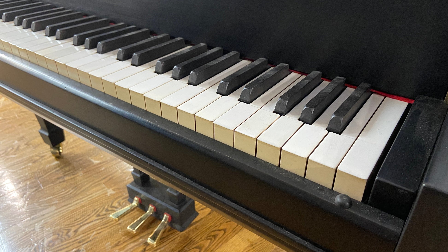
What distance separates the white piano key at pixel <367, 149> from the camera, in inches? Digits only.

15.8

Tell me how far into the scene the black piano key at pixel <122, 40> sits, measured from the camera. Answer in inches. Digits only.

23.8

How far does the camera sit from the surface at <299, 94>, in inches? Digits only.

18.3

